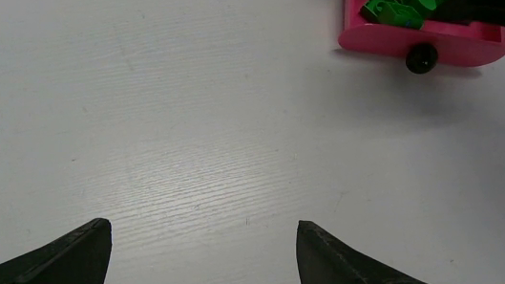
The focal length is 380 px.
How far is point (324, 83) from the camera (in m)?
0.397
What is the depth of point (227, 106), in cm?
37.9
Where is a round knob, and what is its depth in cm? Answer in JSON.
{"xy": [421, 56], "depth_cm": 38.2}
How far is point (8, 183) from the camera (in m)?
0.338
